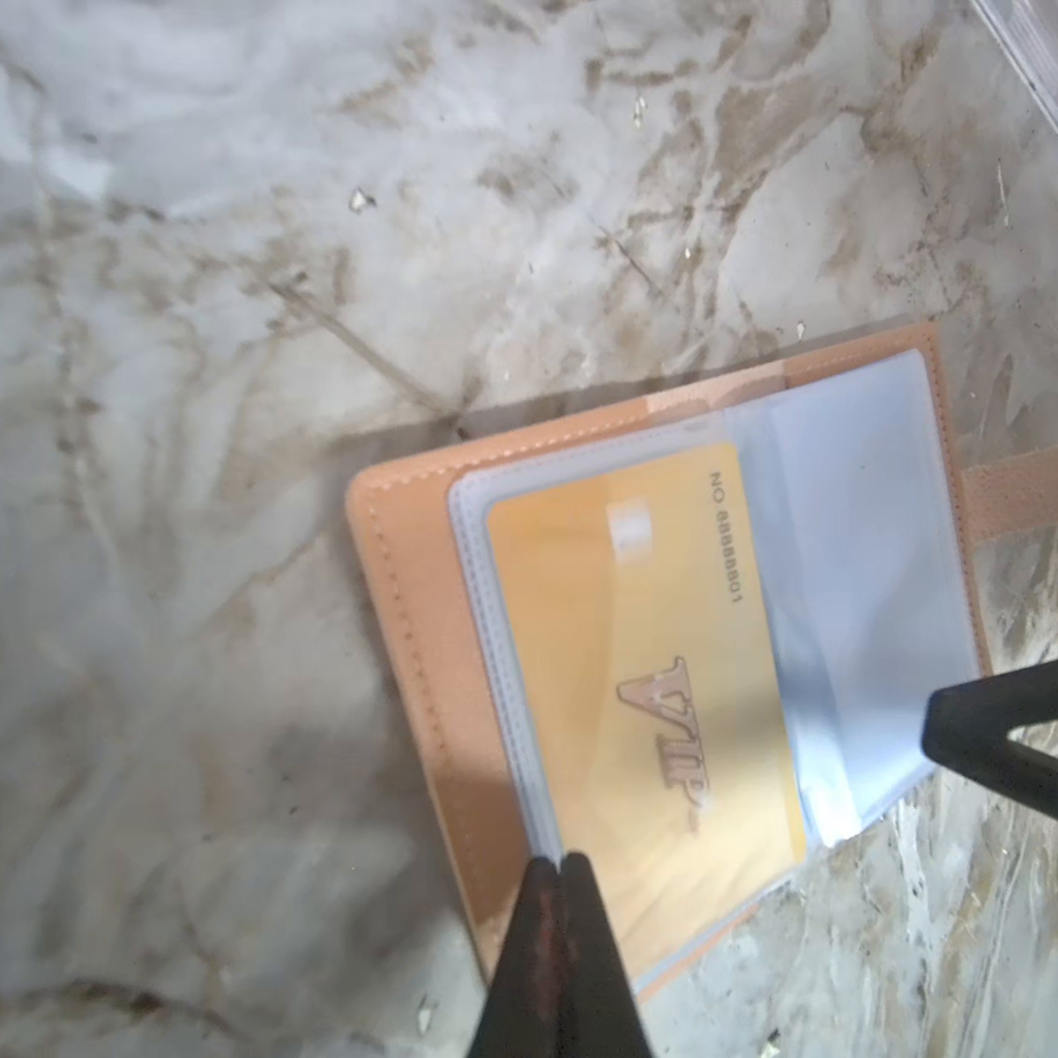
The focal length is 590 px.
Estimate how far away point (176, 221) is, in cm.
8.3
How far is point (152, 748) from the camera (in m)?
0.081
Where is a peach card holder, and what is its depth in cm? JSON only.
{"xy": [799, 413], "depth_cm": 13.1}
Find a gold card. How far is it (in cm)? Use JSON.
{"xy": [629, 578], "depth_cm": 10.6}
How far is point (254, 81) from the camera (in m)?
0.087
